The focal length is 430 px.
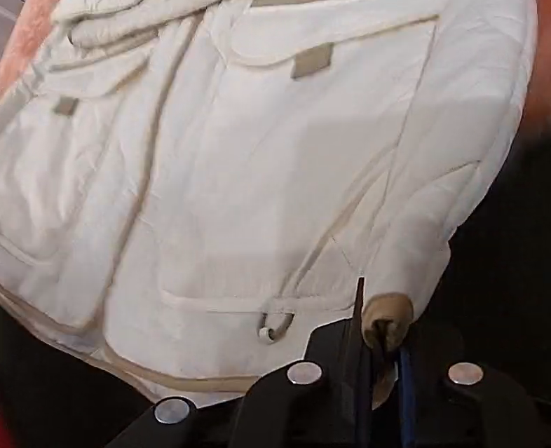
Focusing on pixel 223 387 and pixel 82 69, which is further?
pixel 82 69

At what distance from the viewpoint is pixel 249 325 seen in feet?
0.758

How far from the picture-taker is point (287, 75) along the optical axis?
0.251 m

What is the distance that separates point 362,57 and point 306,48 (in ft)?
0.133

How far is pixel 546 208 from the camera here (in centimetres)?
17.0

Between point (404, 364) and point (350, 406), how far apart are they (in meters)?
0.017

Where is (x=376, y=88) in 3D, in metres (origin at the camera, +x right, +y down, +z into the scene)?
(0.051, -0.071, 0.213)

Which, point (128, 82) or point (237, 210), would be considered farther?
point (128, 82)

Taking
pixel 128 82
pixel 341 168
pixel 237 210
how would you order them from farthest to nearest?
pixel 128 82, pixel 237 210, pixel 341 168

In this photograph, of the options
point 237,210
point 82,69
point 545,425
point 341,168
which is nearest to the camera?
point 545,425

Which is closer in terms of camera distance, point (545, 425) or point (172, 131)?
point (545, 425)

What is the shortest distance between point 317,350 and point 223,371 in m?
0.157

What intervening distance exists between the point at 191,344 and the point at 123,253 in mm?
97

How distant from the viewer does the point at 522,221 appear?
0.575 ft

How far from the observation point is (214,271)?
0.253 meters

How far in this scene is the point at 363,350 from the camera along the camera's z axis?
0.091m

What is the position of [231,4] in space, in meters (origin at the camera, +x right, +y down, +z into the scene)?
(-0.041, -0.166, 0.304)

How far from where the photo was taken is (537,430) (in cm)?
5.8

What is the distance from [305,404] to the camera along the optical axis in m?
0.080

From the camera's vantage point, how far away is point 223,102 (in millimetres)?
279

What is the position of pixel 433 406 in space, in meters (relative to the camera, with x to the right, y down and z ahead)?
(0.028, 0.036, 0.074)

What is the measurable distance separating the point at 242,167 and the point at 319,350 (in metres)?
0.175

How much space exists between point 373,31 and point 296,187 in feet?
0.320
